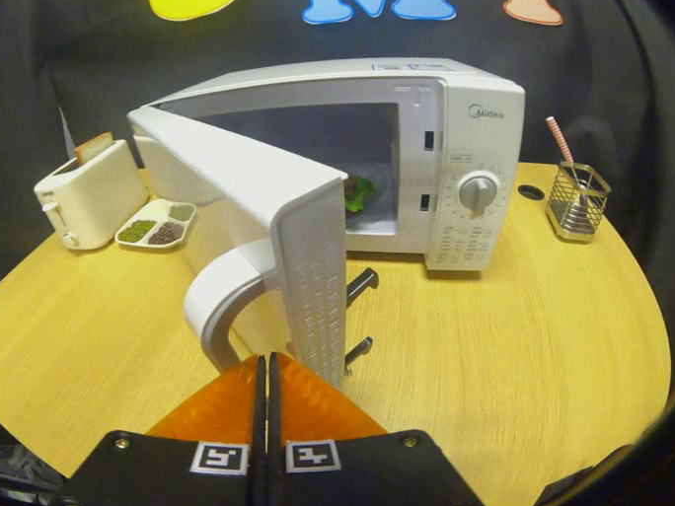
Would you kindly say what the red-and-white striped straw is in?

A small metal wire basket

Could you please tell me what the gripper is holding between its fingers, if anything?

Nothing; its fingers are closed together

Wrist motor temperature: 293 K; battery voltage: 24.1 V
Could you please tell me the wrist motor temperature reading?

The wrist motor temperature is 293 K.

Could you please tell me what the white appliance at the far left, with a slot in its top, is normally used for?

Toasting bread

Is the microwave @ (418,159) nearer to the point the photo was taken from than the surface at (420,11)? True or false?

True

